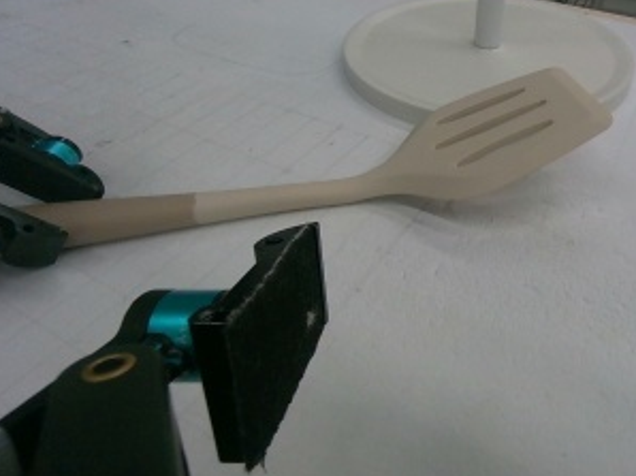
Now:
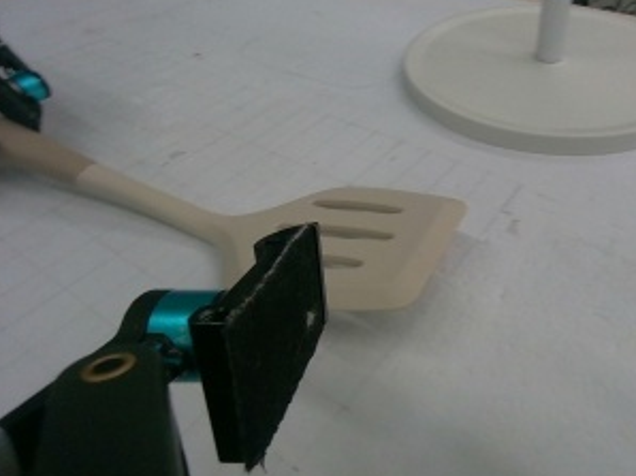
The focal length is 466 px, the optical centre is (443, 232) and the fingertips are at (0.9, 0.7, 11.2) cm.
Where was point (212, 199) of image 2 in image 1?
[142, 186]
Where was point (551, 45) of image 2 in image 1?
[488, 32]
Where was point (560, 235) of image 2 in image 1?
[494, 213]
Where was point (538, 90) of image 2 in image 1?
[477, 75]
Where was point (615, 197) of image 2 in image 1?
[548, 175]
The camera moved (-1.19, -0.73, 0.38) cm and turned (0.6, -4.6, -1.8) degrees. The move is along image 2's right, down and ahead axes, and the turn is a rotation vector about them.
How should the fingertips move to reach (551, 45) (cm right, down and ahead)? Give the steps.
Match in image 1: (488, 32)
Lens distortion: small
With the camera's turn undone = (488, 32) rotated by (-0.6, 4.6, 1.8) degrees = (532, 38)
Shift in x = 532 − 551 = -19 px
Pixels from centre = 532 − 443 = 89 px
Depth = (focal length × move right − pixels from centre × move ahead) / shift = (466 × (-1.19) − 89 × 0.38) / (-19) = (-554.54 − 33.82) / (-19) = -588.36 / (-19) = 31.0 cm
Right of the camera = (x − centre x) × depth / focal length = (551 − 443) × 31.0 / 466 = 7.2 cm
Down from the camera = (y − centre y) × depth / focal length = (45 − 232) × 31.0 / 466 = -12.4 cm
From the fingertips = (right, down, depth) − fingertips = (7.2, -12.4, 31.0) − (0.9, 0.7, 11.2) = (6.3, -13.1, 19.8) cm
If I closed now, would that point be between the fingertips? no
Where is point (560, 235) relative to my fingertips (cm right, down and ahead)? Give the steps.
Match in image 1: (494, 213)
Lens distortion: small
With the camera's turn undone = (494, 213) rotated by (-0.6, 4.6, 1.8) degrees = (533, 220)
Shift in x = 533 − 560 = -27 px
Pixels from centre = 533 − 443 = 90 px
Depth = (focal length × move right − pixels from centre × move ahead) / shift = (466 × (-1.19) − 90 × 0.38) / (-27) = (-554.54 − 34.2) / (-27) = -588.74 / (-27) = 21.8 cm
Right of the camera = (x − centre x) × depth / focal length = (560 − 443) × 21.8 / 466 = 5.5 cm
Down from the camera = (y − centre y) × depth / focal length = (235 − 232) × 21.8 / 466 = 0.1 cm
From the fingertips = (right, down, depth) − fingertips = (5.5, 0.1, 21.8) − (0.9, 0.7, 11.2) = (4.6, -0.6, 10.6) cm
If I closed now, would that point be between the fingertips? no
